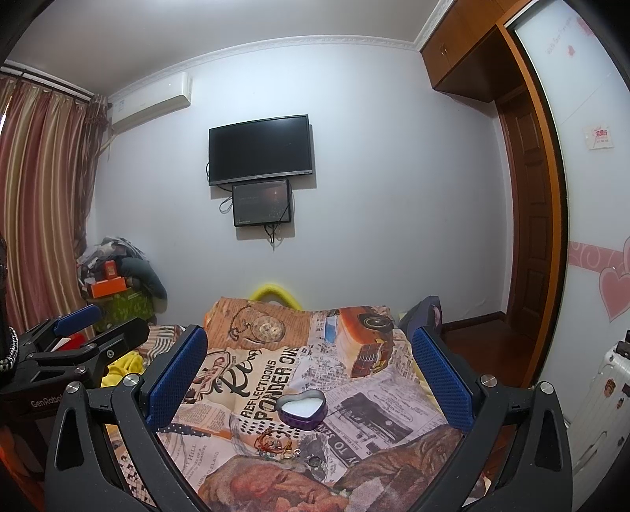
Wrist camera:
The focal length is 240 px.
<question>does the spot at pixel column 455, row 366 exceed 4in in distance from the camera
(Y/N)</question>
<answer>N.</answer>
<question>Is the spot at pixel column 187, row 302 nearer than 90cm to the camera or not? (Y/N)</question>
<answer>N.</answer>
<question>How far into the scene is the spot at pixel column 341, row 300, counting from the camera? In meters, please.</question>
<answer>1.74m, roughly.</answer>
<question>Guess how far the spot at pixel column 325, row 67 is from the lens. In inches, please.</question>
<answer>About 58in.</answer>
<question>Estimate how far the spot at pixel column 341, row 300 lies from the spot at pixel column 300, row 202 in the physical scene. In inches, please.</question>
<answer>Looks like 30in.</answer>
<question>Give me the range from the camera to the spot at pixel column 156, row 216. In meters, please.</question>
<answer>Roughly 1.68m.</answer>
